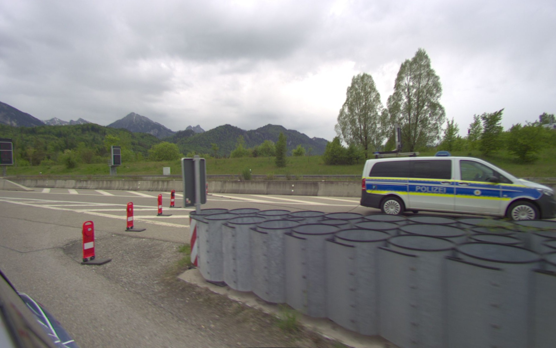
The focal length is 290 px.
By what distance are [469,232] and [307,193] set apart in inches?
425

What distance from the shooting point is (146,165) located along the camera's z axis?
60.3 m

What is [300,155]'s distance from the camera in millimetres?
59290

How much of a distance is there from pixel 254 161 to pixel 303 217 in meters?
45.0

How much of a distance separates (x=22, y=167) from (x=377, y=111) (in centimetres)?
9076

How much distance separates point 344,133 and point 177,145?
44548mm

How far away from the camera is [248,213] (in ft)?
34.1

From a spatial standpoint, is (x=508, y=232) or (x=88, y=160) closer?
(x=508, y=232)

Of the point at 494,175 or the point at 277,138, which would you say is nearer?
the point at 494,175

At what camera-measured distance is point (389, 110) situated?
129 ft

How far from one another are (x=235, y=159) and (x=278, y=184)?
38.6 meters

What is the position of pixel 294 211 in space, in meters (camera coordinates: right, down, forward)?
(0.78, 1.40, 10.73)

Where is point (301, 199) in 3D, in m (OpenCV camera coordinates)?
(1.53, 1.40, 15.92)

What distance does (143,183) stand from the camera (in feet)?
79.0

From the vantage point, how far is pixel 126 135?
72804 mm

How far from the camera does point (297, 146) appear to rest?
6053 cm

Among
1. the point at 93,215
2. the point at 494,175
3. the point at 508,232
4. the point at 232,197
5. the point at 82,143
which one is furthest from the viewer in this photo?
the point at 82,143

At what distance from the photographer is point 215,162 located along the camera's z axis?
56.2 m

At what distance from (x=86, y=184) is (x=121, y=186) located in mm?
5021

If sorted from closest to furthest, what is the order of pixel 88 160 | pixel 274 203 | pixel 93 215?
pixel 93 215
pixel 274 203
pixel 88 160

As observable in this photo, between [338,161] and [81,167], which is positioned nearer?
[338,161]

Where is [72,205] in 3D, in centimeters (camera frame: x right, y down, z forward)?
(-940, 148, 1349)

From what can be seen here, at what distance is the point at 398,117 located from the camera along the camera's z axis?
3864 centimetres
